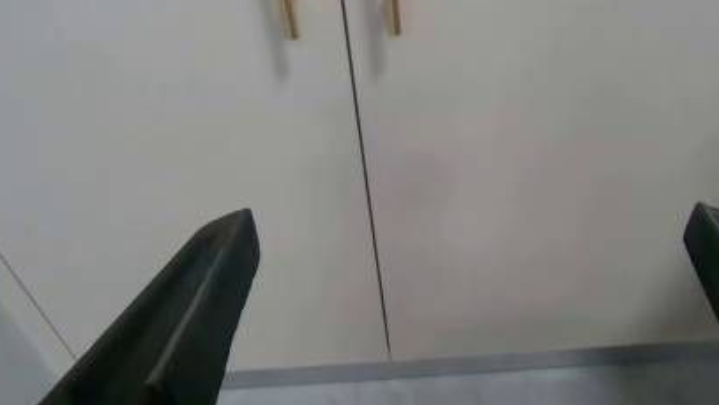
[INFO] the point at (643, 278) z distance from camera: 0.644 m.
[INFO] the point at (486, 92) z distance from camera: 0.510 m.
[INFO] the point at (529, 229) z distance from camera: 0.602 m.
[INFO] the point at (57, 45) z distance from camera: 0.495 m.
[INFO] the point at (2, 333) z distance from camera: 0.672 m.
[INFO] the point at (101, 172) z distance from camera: 0.567 m.
